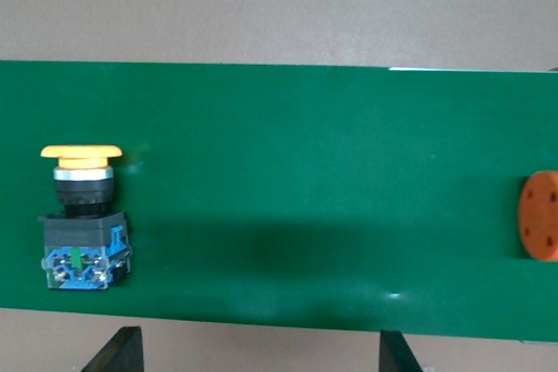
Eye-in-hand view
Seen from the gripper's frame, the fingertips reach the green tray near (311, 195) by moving 2 cm to the right, 5 cm up and 7 cm forward.
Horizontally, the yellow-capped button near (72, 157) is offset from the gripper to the left.
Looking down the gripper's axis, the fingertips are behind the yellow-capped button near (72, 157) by 6 cm.
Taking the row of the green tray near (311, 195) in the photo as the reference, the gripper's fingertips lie below it.
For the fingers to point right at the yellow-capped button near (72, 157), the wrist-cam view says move up.
